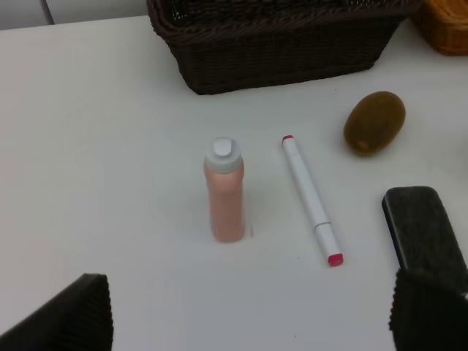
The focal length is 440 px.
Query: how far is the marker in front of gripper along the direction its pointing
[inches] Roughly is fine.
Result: 12
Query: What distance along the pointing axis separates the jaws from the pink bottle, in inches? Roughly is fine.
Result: 9
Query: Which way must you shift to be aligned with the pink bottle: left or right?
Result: left
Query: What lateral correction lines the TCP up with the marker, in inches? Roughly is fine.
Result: 3 right
